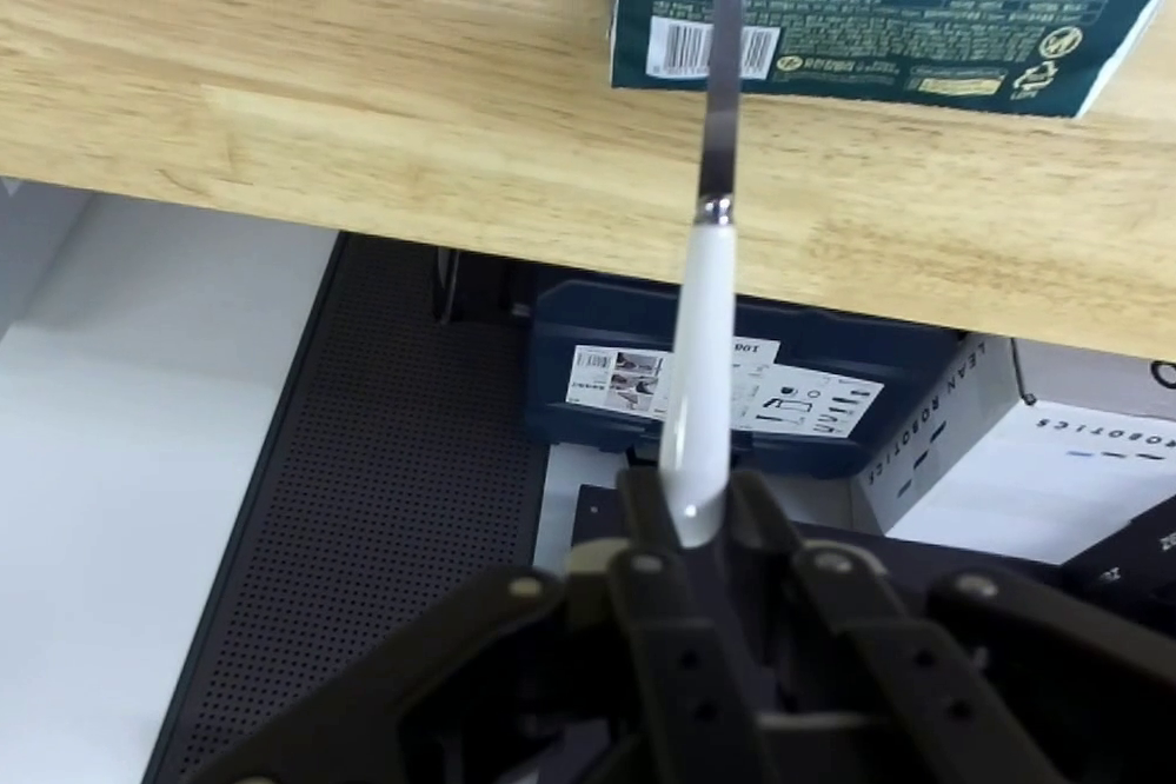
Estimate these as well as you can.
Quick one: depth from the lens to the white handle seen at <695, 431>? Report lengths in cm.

Maybe 15.7 cm.

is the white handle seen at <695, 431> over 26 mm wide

Nope.

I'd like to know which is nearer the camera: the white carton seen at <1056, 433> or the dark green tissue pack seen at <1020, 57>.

The dark green tissue pack, I think.

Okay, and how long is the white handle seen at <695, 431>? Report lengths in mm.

58 mm or so.

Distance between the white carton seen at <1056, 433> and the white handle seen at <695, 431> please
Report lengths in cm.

My estimate is 67.7 cm.

